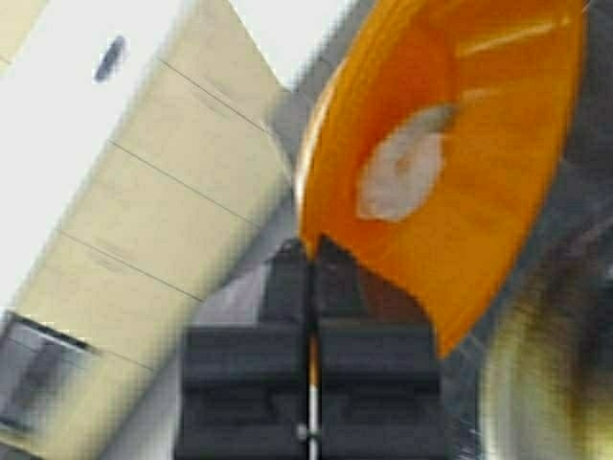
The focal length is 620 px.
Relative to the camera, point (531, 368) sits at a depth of 34.5 cm.
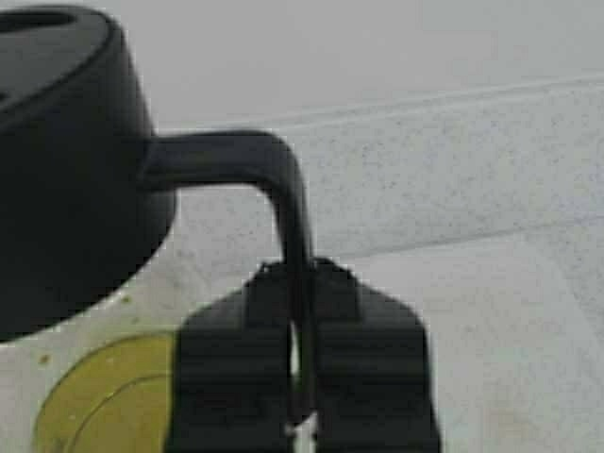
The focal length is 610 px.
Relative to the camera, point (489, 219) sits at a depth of 39.2 cm.
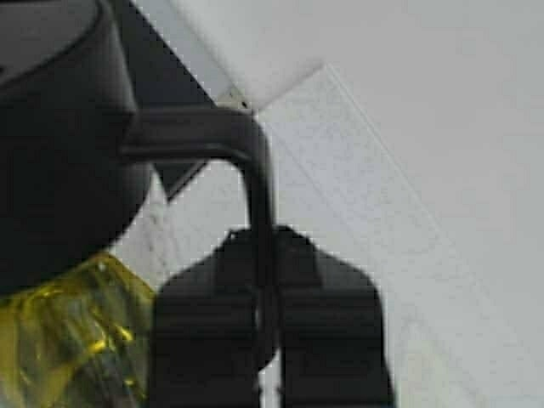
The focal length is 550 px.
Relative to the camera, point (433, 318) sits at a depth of 63.8 cm.
